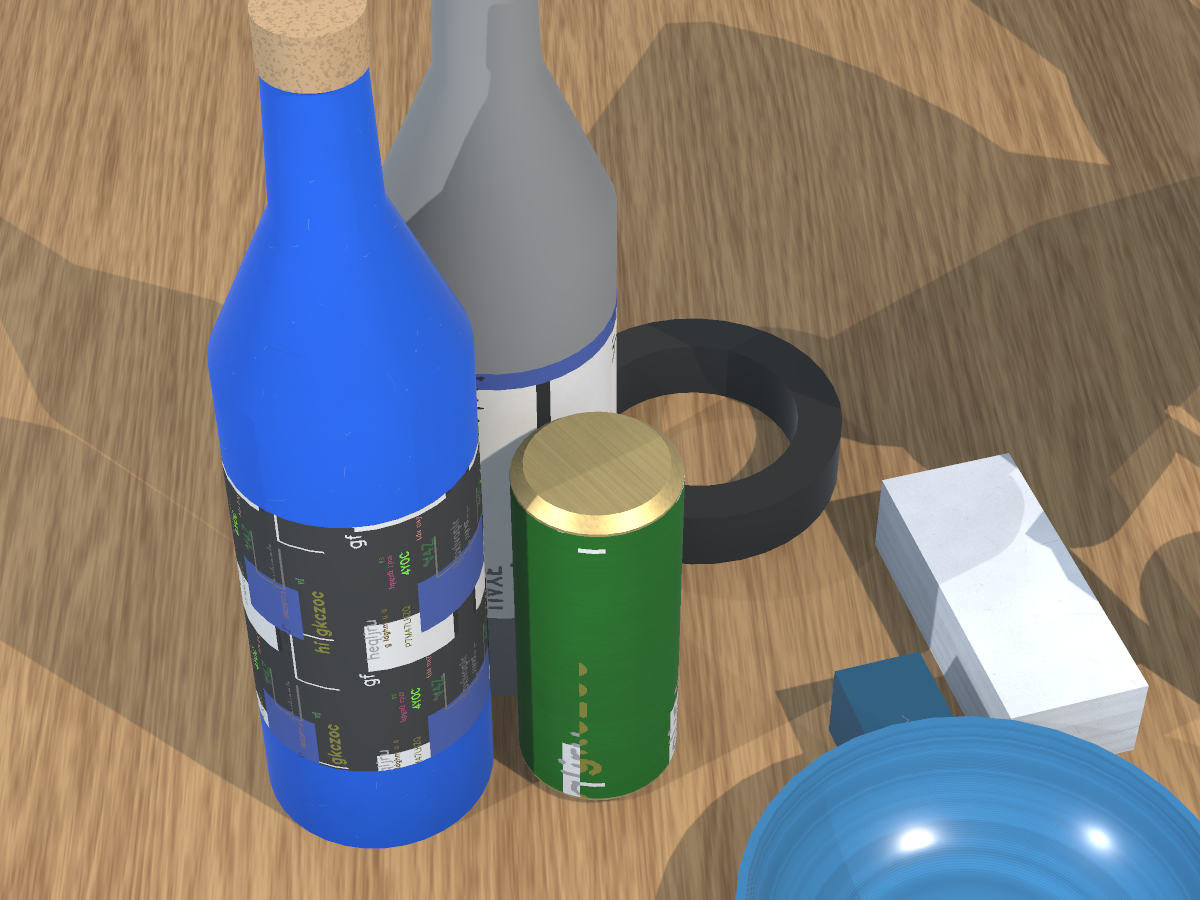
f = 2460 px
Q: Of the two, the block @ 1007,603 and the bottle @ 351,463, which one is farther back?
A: block
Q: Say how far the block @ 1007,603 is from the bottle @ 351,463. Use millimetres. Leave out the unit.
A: 263
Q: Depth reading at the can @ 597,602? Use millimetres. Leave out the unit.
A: 747
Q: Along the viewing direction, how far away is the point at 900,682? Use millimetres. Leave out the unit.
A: 816
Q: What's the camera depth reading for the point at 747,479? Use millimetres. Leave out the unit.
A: 894
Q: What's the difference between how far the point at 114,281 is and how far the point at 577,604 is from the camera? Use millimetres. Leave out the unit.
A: 263
